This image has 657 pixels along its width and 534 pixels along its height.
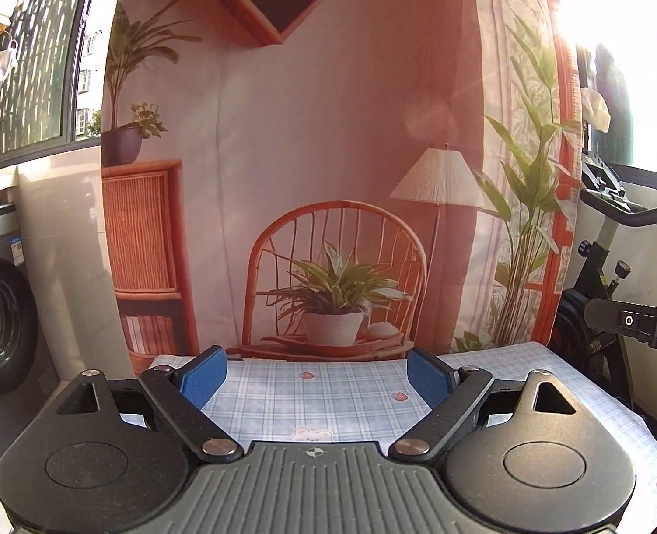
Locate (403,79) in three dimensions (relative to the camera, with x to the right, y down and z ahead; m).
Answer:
(0.159, -0.391, 0.593)

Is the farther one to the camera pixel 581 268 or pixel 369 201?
pixel 581 268

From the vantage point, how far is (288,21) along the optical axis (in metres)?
0.528

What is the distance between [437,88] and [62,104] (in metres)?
1.361

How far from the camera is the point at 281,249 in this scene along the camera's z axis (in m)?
0.678

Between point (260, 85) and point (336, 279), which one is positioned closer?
point (260, 85)

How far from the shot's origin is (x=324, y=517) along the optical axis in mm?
41

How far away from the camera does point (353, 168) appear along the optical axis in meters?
0.644

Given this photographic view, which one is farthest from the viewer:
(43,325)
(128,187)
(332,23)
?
(43,325)

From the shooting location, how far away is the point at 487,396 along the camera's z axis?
0.268ft

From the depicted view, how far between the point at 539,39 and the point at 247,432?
44.45 inches

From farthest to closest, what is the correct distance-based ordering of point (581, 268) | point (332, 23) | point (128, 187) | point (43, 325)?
point (43, 325) → point (581, 268) → point (128, 187) → point (332, 23)

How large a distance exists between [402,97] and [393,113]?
42mm

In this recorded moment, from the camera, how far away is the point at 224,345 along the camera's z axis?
73.5 cm

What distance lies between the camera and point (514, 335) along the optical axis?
843mm

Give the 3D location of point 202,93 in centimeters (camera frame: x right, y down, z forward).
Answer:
(-24.8, -34.8, 55.5)

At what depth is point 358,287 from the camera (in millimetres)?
731

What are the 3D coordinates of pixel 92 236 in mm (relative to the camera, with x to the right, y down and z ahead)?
(-844, -115, 949)

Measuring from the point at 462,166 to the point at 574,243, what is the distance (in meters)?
0.584

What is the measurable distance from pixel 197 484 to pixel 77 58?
1531 mm

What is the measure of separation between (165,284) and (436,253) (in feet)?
2.029

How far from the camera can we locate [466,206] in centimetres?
70.2
